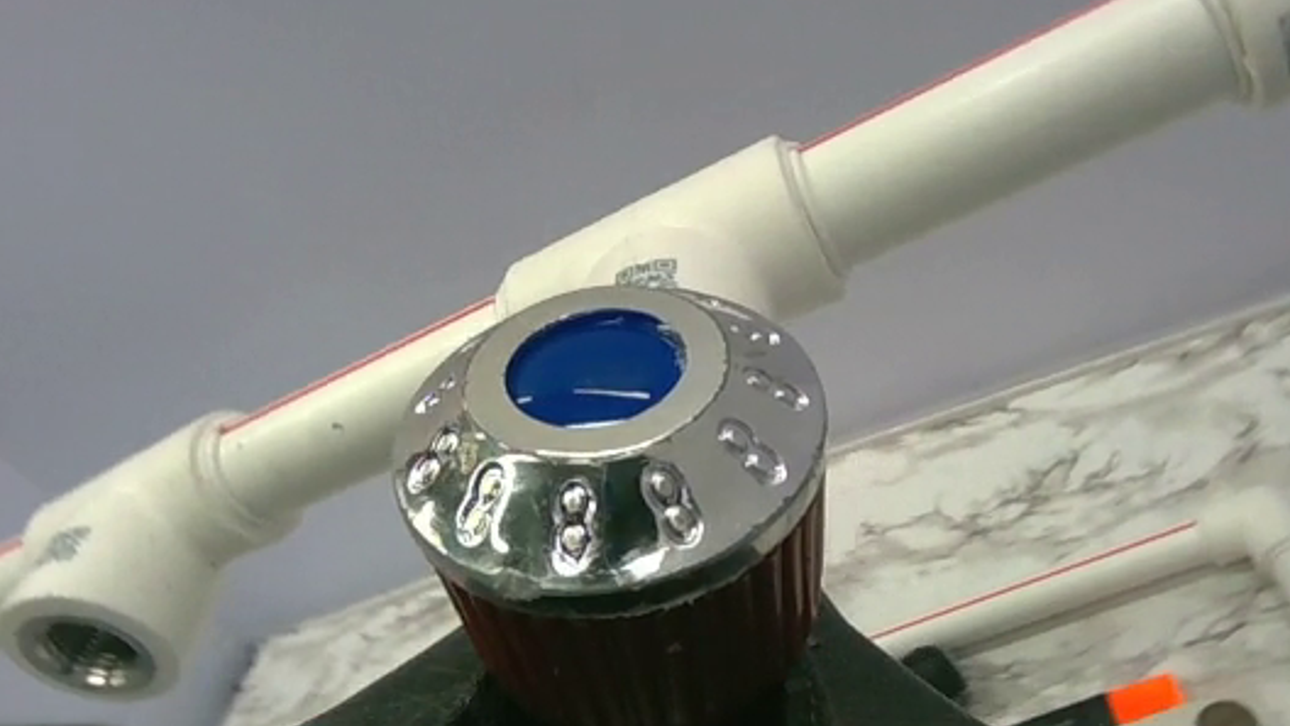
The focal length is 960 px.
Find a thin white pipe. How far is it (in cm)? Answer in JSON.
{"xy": [1134, 62], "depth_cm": 15.0}
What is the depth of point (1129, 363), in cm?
65.3
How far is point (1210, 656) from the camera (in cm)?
47.8
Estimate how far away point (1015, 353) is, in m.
0.684
